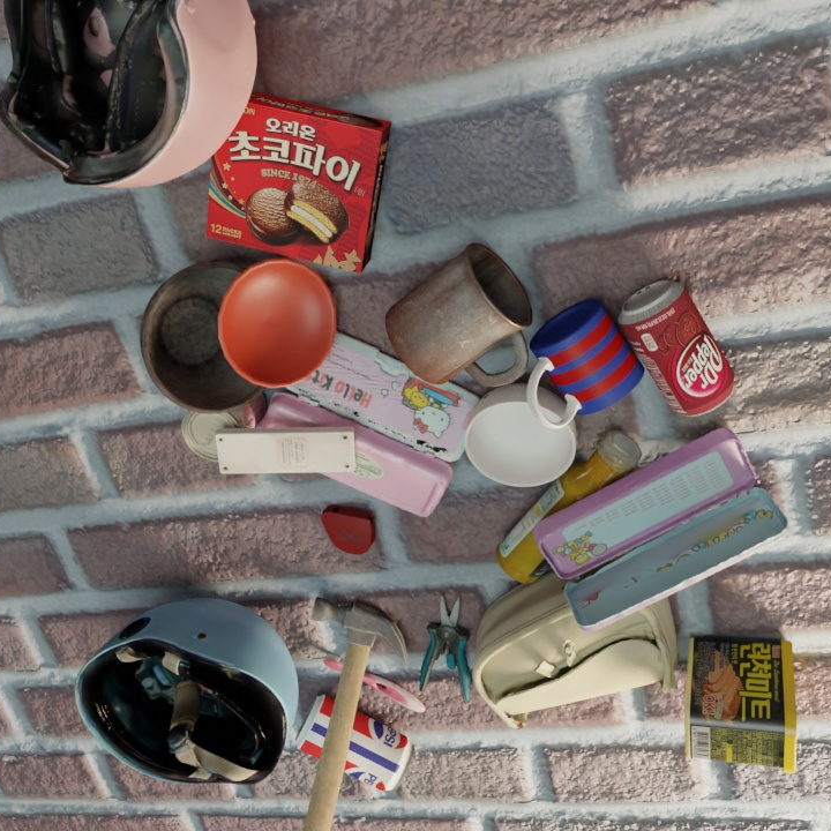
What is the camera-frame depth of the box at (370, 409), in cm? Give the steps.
Edge pixels: (272, 395), (451, 477)
Physical size parallel to the image plane ≈ 19.7 cm
Apparent size = √((451 − 272)² + (477 − 395)²) = 197 px
Focal length ≈ 1060 px
Depth = focal length × physical size ÷ apparent size = 1060 × 19.7 ÷ 197 = 106.0 cm
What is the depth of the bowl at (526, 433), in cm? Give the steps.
Edge pixels: (465, 435), (577, 435)
Physical size parallel to the image plane ≈ 10.8 cm
Apparent size = 577 − 465 = 112 px
Depth = focal length × physical size ÷ apparent size = 1060 × 10.8 ÷ 112 = 102.2 cm
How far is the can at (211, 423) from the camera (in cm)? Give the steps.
Edge pixels: (180, 431), (266, 407)
Physical size parallel to the image plane ≈ 9.1 cm
Apparent size = √((266 − 180)² + (431 − 407)²) = 89 px
Depth = focal length × physical size ÷ apparent size = 1060 × 9.1 ÷ 89 = 108.4 cm
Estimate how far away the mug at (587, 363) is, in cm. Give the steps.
Edge pixels: (559, 312), (616, 402)
Physical size parallel to the image plane ≈ 9.6 cm
Apparent size = √((616 − 559)² + (402 − 312)²) = 107 px
Depth = focal length × physical size ÷ apparent size = 1060 × 9.6 ÷ 107 = 95.1 cm
